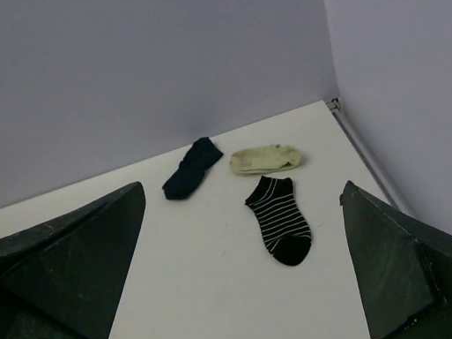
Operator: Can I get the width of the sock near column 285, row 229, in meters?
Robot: 0.075
